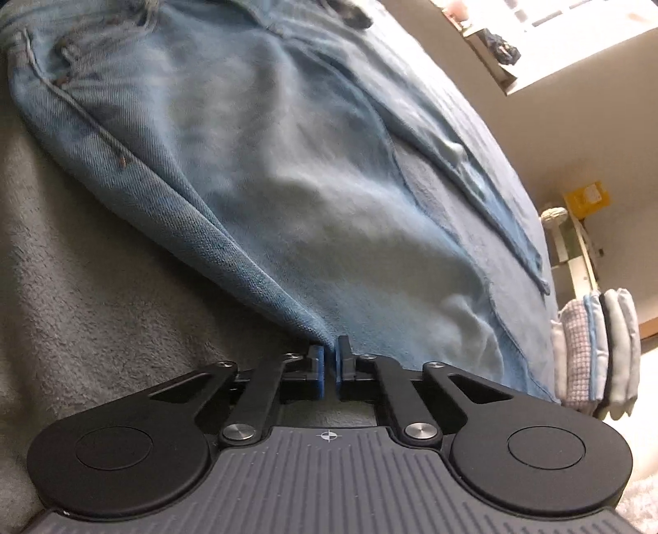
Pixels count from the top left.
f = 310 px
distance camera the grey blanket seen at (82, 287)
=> 9.1 cm
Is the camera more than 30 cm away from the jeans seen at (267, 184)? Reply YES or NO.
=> NO
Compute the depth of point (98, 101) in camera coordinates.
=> 9.8 cm
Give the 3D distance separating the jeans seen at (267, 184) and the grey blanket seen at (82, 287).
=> 10.6 cm
